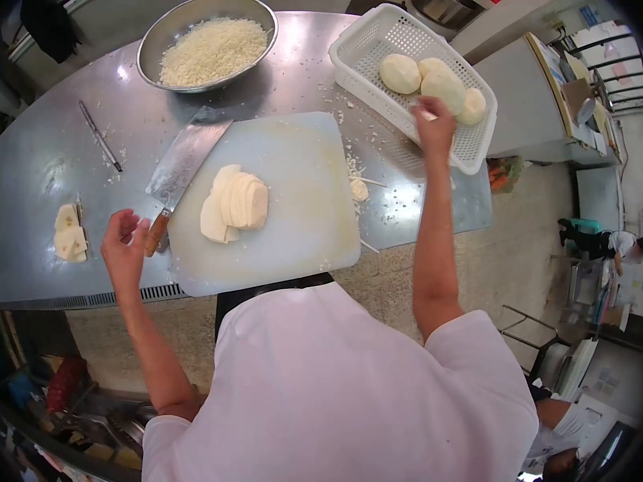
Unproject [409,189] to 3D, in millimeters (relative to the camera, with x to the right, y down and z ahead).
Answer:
(221, -129, 580)

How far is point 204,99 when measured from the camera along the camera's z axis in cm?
45.4

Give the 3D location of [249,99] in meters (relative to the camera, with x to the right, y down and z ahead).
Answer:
(-0.160, -0.319, 0.475)

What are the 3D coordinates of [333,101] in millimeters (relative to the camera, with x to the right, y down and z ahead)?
(30, -335, 523)

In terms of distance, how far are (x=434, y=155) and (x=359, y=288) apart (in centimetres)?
132.6

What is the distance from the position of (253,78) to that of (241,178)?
0.274 metres

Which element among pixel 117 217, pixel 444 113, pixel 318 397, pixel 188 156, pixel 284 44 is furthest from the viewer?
pixel 284 44

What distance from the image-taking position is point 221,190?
1.392 ft

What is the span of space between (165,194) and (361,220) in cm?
42.8

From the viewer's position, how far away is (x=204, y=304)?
1390 millimetres

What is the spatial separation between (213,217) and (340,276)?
1.129 metres

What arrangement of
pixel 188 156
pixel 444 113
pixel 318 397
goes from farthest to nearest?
pixel 188 156 → pixel 444 113 → pixel 318 397

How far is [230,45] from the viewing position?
363 millimetres

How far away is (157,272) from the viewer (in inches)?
18.01

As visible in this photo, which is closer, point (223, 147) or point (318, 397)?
point (318, 397)

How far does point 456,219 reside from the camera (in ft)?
2.018

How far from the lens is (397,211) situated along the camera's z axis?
57.0cm

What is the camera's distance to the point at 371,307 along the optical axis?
64.25 inches

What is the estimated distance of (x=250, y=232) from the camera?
0.470 meters

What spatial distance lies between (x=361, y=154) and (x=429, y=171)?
0.217 meters

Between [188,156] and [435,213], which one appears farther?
[188,156]

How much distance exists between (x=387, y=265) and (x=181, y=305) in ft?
4.461

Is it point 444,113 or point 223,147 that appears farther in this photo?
point 223,147
